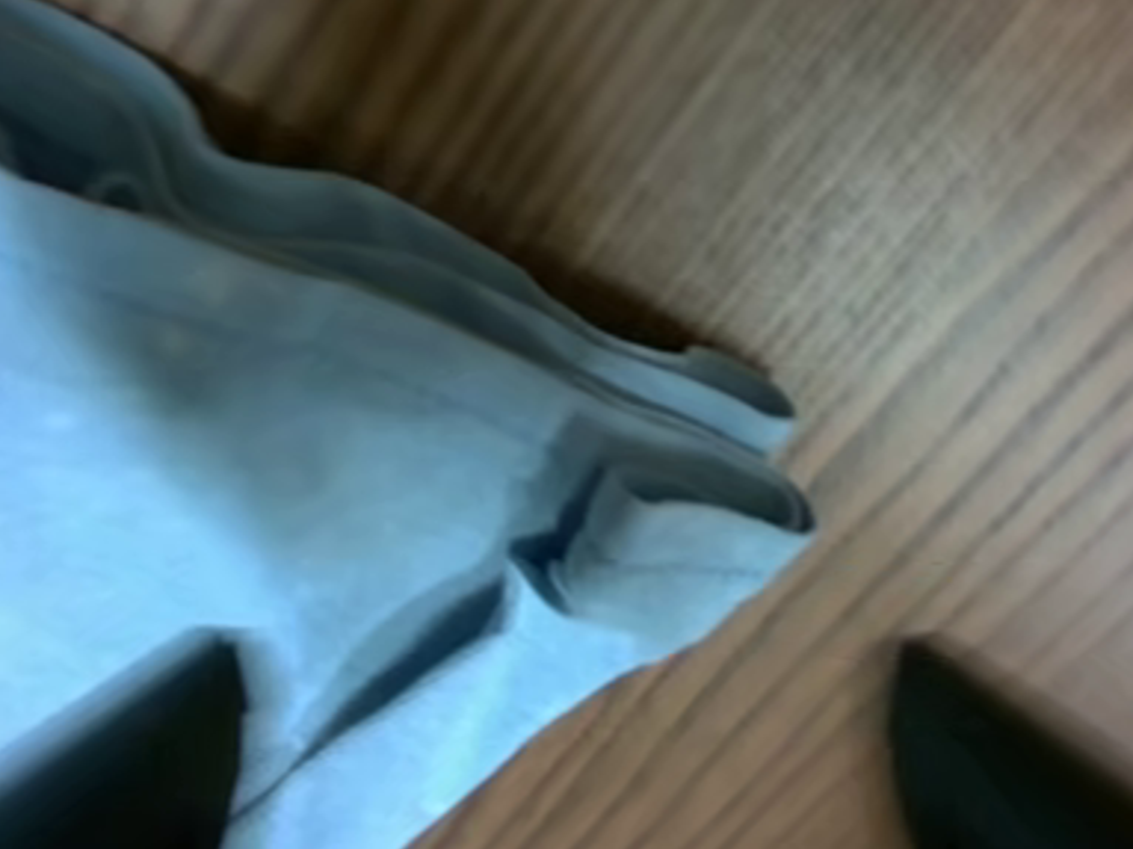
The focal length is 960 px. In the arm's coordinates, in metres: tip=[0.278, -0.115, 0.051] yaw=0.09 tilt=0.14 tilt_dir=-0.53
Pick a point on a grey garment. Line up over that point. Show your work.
Grey garment: at (51, 427)
Going straight down, the gripper lands at: (534, 458)
Error right in the picture ≈ -0.058 m
Error up in the picture ≈ 0.009 m
Picture right, in the arm's axes = (cos(yaw), sin(yaw)) = (cos(0.09), sin(0.09)) = (0.996, 0.090)
Picture up, in the arm's axes = (-sin(yaw), cos(yaw)) = (-0.090, 0.996)
Move = error right × picture right + error up × picture up = -0.058 × (0.996, 0.090) + 0.009 × (-0.090, 0.996) = (-0.059, 0.004) m
Target = tip + move = (0.278, -0.115) + (-0.059, 0.004) = (0.219, -0.111) m
Distance to move = √((-0.059)² + 0.004²) = 0.059 m
Lined up before moving (within 0.02 m)? 0.059 ≥ 0.02, so no
